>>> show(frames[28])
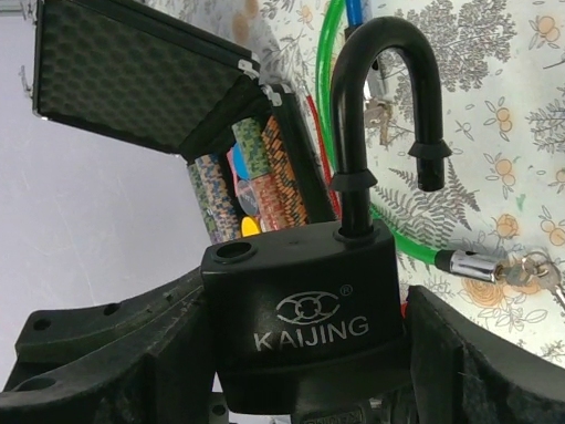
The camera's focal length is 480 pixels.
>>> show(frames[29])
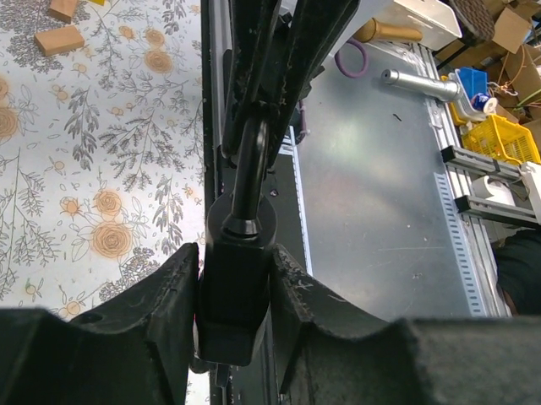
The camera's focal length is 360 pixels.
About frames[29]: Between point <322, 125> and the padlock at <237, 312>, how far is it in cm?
53.5 cm.
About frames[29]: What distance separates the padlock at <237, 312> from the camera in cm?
12.1 cm.
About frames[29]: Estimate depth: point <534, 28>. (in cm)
351.0 cm.
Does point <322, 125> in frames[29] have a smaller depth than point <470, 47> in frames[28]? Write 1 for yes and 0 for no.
0
